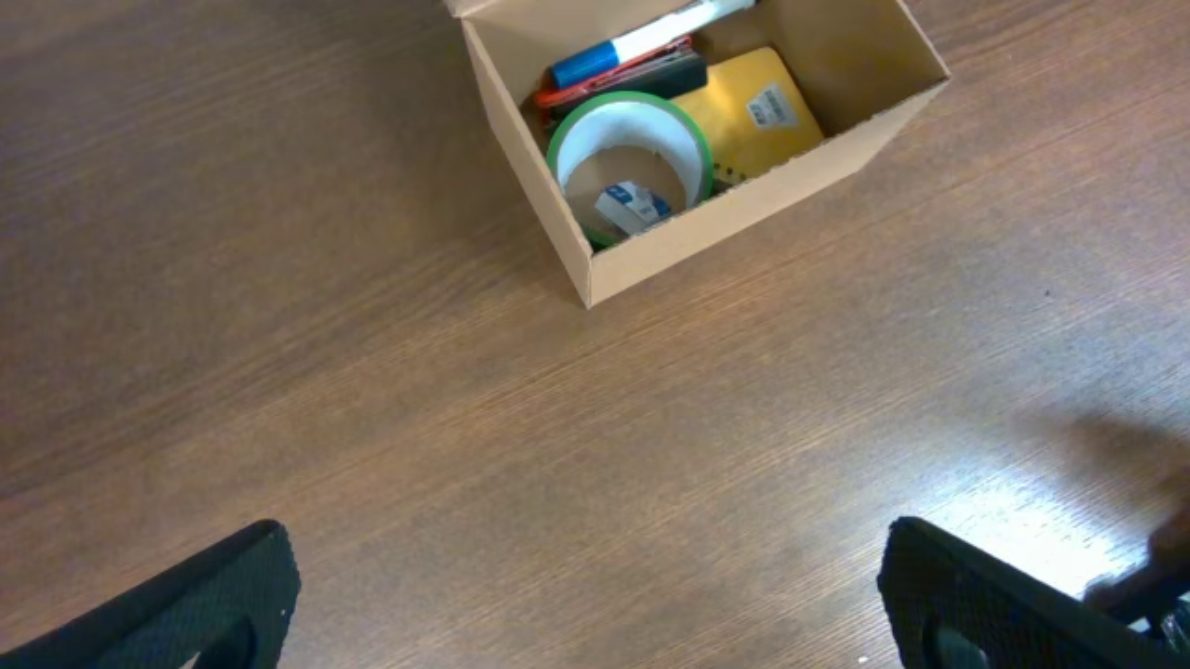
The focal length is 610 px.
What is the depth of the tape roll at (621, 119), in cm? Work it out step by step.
Actual size ≈ 8.5 cm
Edge pixels: (553, 136), (710, 156)
Size in pixels = sqrt((710 - 553)^2 + (156 - 136)^2) = 158 px
Depth = focal length * actual size / size in pixels = 610 * 8.5 / 158 = 32.8 cm
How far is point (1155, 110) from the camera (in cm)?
38.6
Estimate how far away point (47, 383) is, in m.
0.350
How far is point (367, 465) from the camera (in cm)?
34.5
